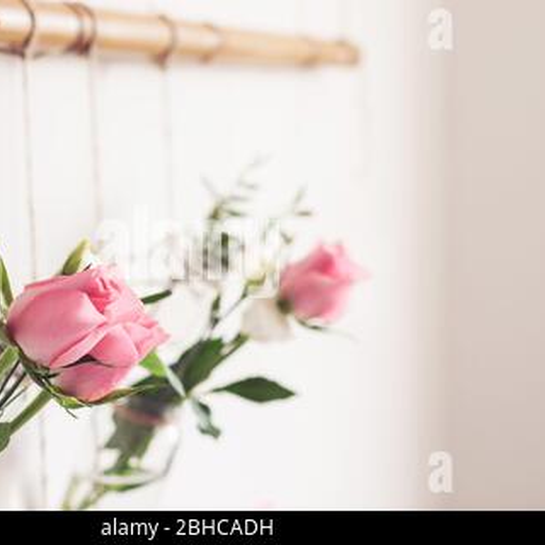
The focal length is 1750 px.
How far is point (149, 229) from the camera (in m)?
0.946
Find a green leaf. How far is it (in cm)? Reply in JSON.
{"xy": [258, 390], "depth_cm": 87.3}
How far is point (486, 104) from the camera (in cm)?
119.1
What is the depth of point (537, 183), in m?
1.165
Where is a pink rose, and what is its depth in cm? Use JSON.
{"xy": [84, 329], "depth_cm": 70.6}
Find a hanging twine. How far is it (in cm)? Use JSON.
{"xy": [167, 114], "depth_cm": 96.0}
